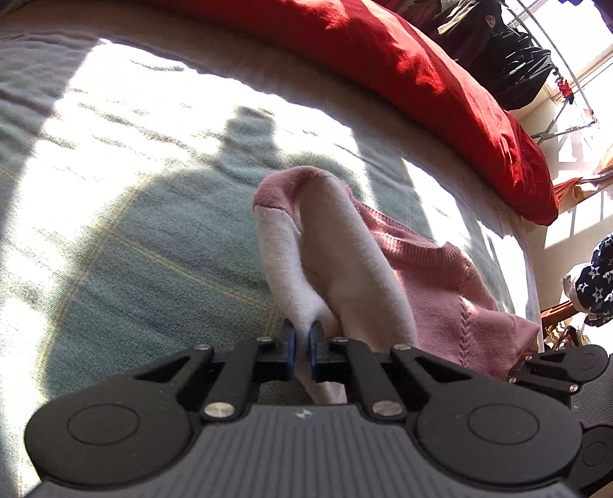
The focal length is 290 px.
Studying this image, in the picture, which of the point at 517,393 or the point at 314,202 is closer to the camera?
the point at 517,393

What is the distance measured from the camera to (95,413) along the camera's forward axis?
49 millimetres

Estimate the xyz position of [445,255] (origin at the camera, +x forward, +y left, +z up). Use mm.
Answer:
(333, -182, 4)

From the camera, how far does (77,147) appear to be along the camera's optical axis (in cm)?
20.4

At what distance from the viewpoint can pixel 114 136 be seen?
230 mm

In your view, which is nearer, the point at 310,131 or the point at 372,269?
the point at 372,269

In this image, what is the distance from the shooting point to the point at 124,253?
0.647 feet

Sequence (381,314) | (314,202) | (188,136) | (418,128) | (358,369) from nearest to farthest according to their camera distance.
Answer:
(358,369), (381,314), (314,202), (188,136), (418,128)

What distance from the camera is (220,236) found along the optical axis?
0.795 ft

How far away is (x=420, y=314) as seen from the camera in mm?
307

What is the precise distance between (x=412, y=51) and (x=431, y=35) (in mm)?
958

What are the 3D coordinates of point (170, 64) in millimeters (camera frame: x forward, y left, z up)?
(304, 188, 276)

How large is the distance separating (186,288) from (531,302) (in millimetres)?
753

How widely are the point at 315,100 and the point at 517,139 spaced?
68.1 cm

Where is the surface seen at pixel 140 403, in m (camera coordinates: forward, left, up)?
(0.057, 0.041, -0.036)

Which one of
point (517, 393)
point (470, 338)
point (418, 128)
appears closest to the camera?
point (517, 393)

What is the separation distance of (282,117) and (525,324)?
19.22 inches

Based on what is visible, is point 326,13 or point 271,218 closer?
point 271,218

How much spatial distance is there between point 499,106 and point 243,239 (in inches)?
37.34

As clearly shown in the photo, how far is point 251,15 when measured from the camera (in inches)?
14.34

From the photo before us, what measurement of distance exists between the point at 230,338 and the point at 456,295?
0.297 m

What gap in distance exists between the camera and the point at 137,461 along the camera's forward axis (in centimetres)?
3.9

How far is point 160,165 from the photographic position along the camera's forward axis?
0.244m
